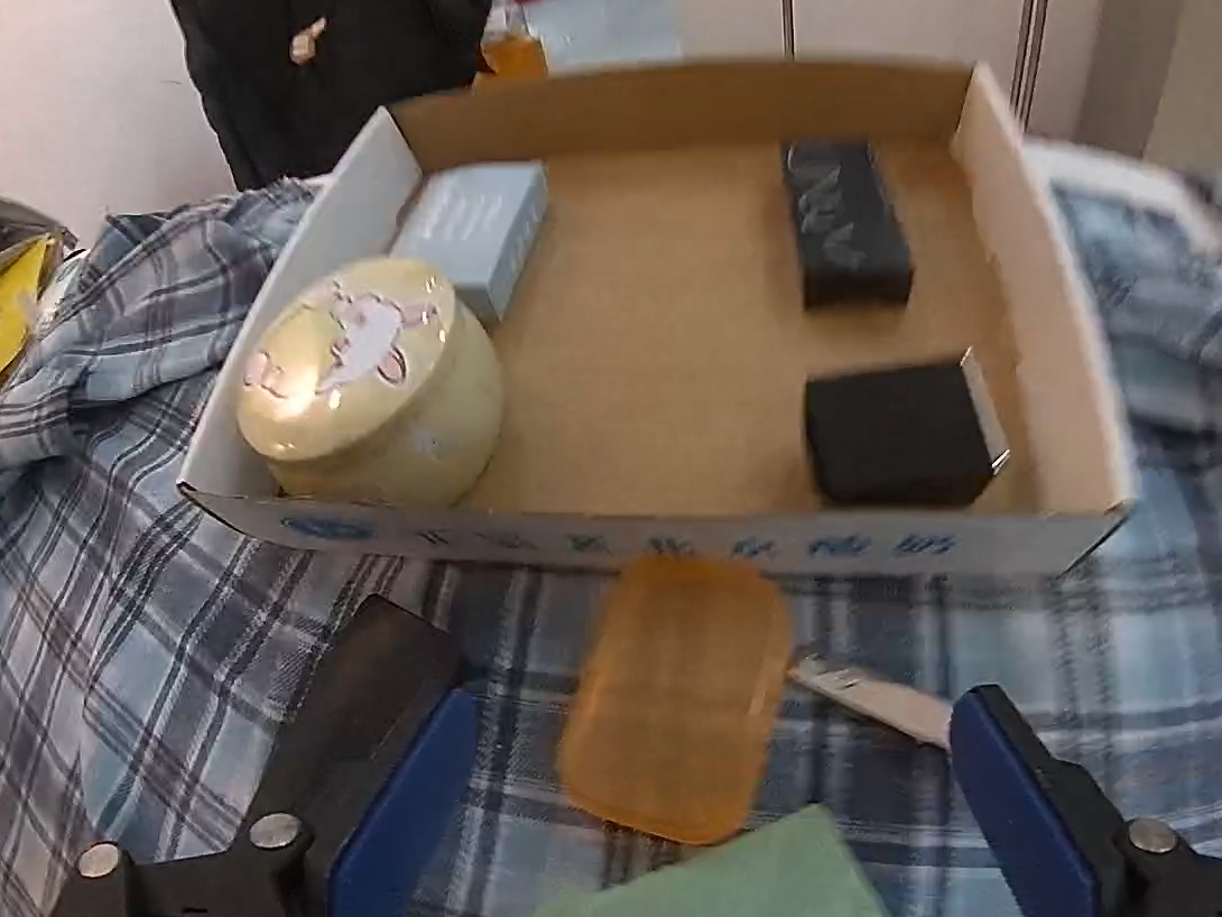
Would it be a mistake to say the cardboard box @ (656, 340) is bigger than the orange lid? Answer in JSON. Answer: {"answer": "no"}
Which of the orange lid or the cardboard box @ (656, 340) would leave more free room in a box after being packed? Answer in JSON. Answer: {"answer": "the orange lid"}
